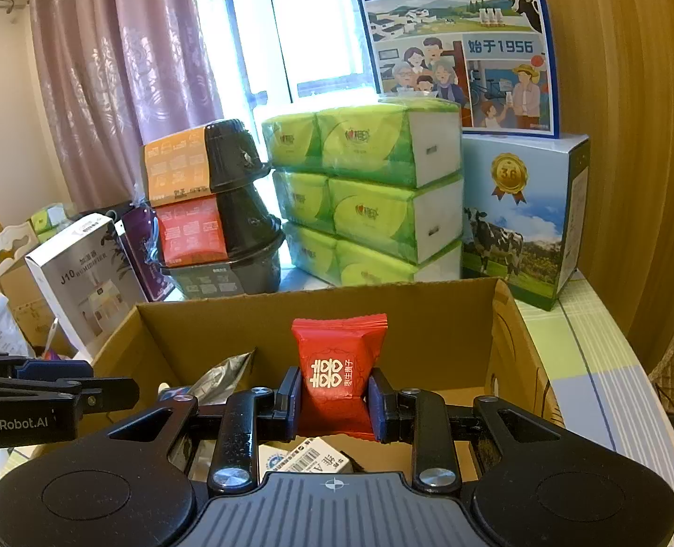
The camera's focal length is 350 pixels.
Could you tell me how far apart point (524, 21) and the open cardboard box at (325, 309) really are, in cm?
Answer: 37.9 cm
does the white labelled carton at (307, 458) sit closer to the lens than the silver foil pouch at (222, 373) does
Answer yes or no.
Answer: yes
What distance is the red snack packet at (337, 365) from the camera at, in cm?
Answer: 13.5 cm
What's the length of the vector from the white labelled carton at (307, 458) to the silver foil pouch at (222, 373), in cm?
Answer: 10.1 cm
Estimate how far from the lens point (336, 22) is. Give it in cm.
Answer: 133.1 cm
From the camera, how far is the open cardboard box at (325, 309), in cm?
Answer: 27.9 cm
